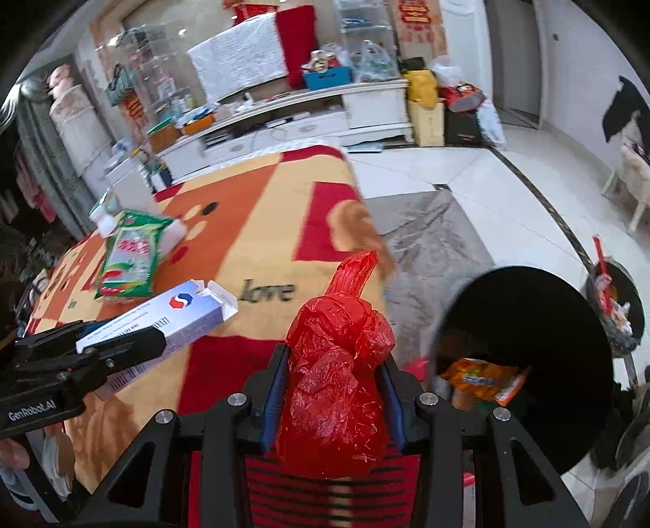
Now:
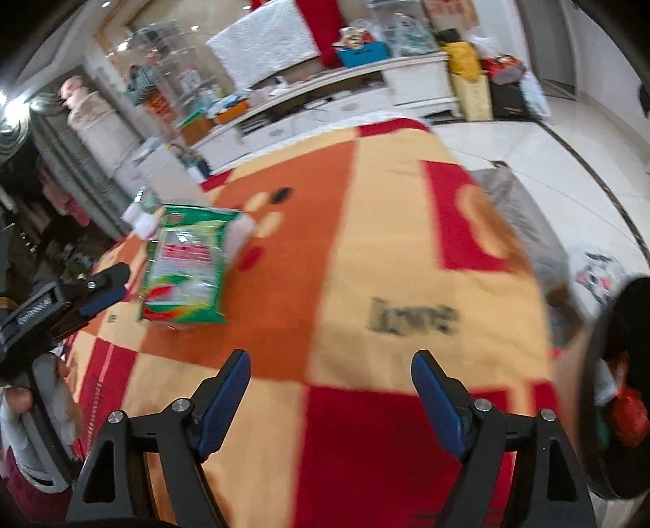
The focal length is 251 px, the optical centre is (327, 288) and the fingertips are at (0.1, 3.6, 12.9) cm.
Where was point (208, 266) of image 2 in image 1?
[147, 257]
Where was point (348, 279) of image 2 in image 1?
[235, 268]
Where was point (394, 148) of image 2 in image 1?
[302, 172]
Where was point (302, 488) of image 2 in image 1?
[180, 407]
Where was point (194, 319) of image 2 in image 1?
[133, 293]
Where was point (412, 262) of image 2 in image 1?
[278, 256]
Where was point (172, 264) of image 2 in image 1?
[124, 254]
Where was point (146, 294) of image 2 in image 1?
[103, 276]
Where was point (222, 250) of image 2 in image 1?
[157, 247]
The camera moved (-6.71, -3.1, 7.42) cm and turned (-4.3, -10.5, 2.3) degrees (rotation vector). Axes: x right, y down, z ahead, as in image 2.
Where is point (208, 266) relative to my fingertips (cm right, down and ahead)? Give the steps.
Match in image 1: (147, 257)
Lens distortion: too large to triangulate
Depth ≈ 21.3 cm
Right of the camera ≈ -10.9 cm
Down from the camera ≈ -2.1 cm
From the fingertips = (right, down, depth) − fingertips = (-10.9, -2.1, 21.3) − (0.1, 3.6, 12.9) = (-11.0, -5.7, 8.4) cm
Is that point where the fingertips would close? no
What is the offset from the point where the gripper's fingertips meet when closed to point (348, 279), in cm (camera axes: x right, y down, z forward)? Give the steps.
Match in image 1: (235, 268)
Lens distortion: too large to triangulate
Depth ≈ 18.8 cm
Right of the camera = (x − centre x) × depth / focal length = (348 − 327) × 18.8 / 251 = 1.6 cm
Down from the camera = (y − centre y) × depth / focal length = (279 − 288) × 18.8 / 251 = -0.7 cm
From the fingertips = (right, down, depth) − fingertips = (1.6, -0.7, 18.8) − (0.1, 3.6, 12.9) = (1.5, -4.3, 5.9) cm
Is that point where the fingertips would close? no
